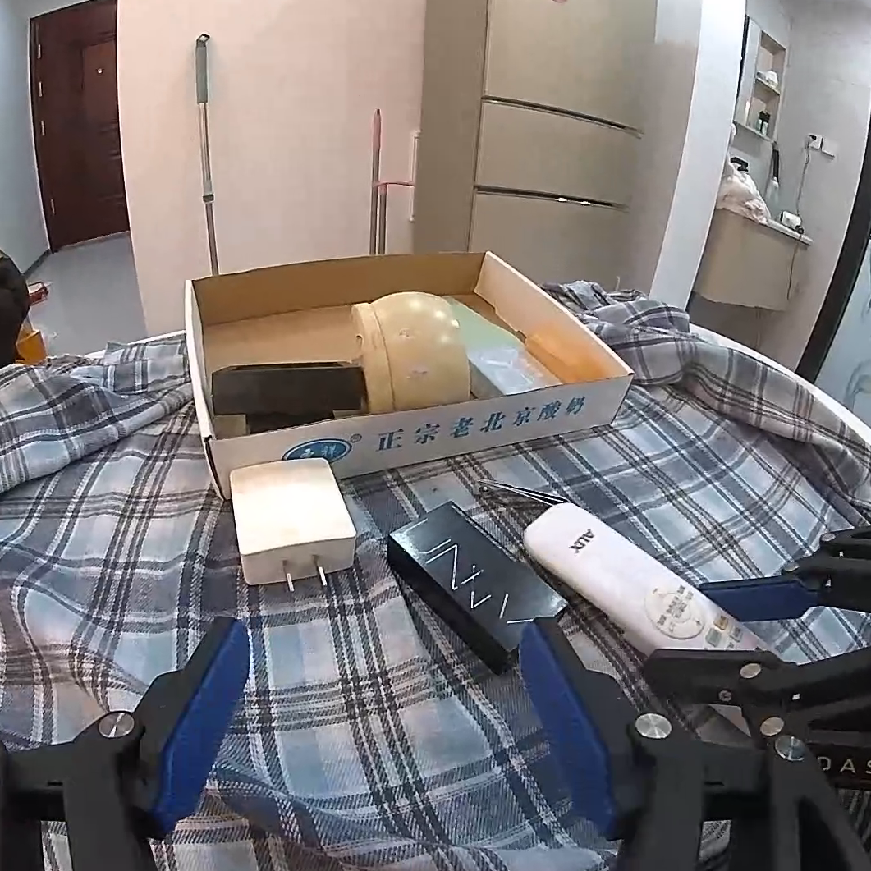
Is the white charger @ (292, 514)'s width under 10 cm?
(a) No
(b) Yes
b
